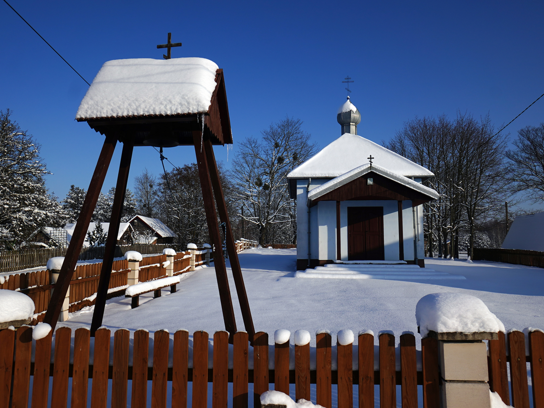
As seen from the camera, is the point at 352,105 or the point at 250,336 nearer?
the point at 250,336

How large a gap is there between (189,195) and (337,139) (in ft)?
65.6

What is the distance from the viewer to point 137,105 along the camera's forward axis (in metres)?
4.03

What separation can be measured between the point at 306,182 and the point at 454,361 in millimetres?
13751

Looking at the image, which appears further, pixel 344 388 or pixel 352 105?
pixel 352 105

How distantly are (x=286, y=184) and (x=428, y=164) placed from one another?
13.5 meters

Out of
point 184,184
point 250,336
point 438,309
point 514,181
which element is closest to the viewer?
point 438,309

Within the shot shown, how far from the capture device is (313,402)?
114 inches

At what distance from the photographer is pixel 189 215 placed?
111 ft

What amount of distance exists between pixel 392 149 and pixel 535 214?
14.5m

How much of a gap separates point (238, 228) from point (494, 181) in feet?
122

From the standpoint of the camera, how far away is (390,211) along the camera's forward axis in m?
14.6

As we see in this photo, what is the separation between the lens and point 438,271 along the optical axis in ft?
40.5

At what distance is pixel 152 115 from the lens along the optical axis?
13.1 ft

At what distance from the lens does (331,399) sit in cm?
237

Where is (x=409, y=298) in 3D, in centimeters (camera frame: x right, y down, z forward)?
(302, 208, 765)

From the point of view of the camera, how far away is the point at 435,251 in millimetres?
39420

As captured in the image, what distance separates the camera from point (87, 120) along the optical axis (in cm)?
410

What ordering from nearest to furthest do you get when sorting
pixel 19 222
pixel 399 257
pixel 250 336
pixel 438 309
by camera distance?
pixel 438 309 → pixel 250 336 → pixel 399 257 → pixel 19 222

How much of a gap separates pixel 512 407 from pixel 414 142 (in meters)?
30.6

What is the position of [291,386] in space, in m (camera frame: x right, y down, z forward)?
(0.19, 1.76, 3.38)

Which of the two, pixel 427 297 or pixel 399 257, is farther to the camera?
pixel 399 257

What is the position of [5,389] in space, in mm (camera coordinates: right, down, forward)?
(-1962, 1366, 2603)
